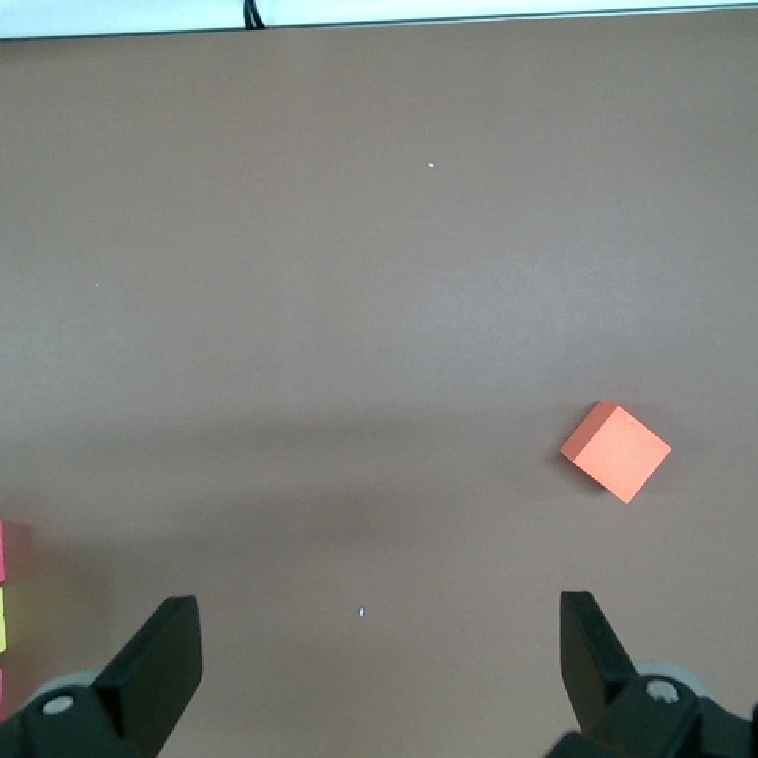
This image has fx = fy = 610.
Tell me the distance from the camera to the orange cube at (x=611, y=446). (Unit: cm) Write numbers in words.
Fifty-two centimetres.
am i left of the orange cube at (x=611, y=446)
Yes.
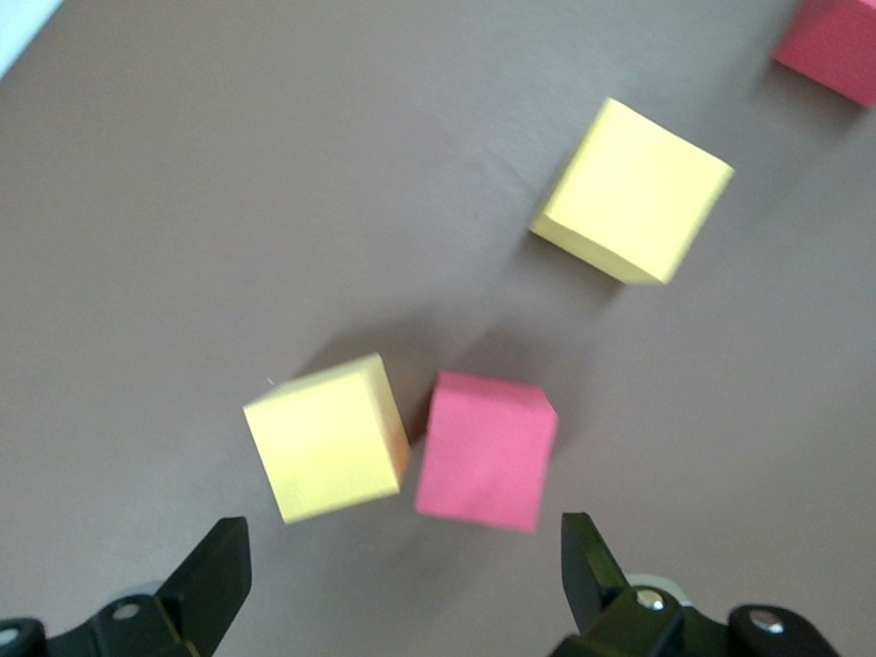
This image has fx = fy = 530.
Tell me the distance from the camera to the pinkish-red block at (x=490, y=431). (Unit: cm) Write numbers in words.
Twenty-five centimetres.
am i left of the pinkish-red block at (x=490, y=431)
Yes.
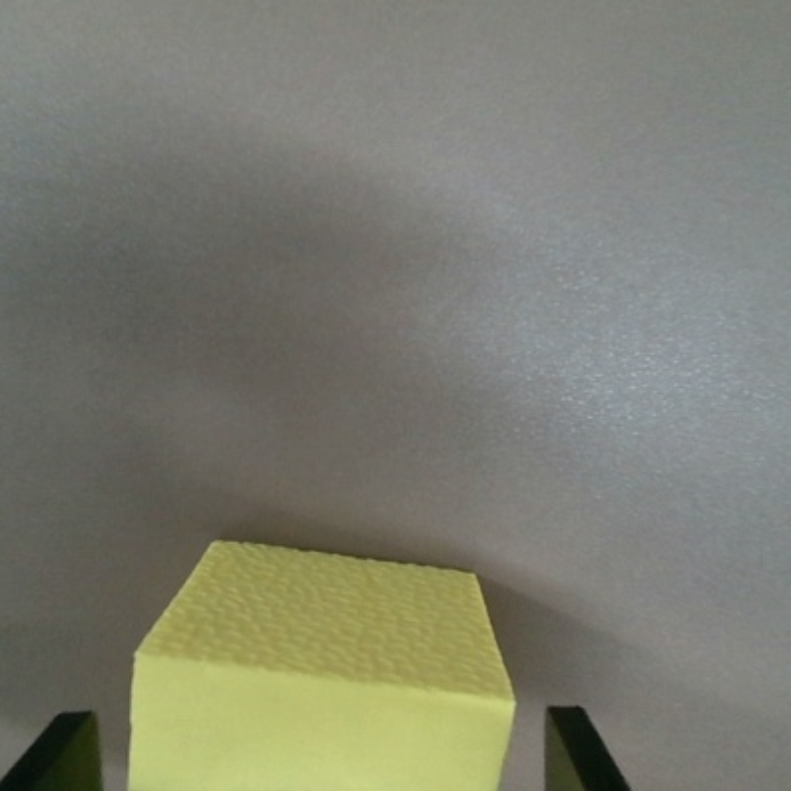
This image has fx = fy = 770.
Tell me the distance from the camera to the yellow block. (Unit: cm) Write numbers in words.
Twelve centimetres.
